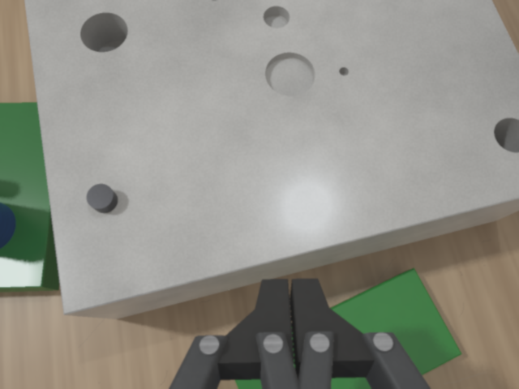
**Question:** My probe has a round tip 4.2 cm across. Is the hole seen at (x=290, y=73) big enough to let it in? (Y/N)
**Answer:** N

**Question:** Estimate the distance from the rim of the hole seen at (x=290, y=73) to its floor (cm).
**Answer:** 0.4

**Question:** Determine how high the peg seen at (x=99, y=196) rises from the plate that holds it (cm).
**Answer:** 0.7

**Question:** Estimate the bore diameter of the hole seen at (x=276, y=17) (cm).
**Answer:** 1.2

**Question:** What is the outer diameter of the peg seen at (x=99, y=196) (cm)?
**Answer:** 1.0

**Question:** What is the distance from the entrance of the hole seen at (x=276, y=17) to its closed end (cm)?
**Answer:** 0.6

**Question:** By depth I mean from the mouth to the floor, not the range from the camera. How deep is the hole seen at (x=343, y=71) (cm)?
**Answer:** 0.4

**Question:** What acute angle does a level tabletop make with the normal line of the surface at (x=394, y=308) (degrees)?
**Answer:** 90

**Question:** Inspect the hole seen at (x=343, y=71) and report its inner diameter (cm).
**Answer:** 0.4

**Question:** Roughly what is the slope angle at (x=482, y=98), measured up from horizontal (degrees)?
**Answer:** 0

